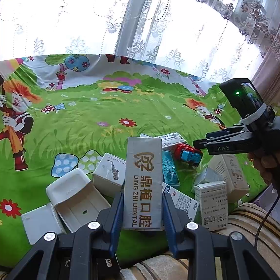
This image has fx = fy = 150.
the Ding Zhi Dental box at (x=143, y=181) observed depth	5 inches
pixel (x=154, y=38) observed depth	23 inches
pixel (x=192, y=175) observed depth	11 inches
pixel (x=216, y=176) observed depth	9 inches
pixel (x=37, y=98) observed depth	13 inches
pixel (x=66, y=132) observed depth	11 inches
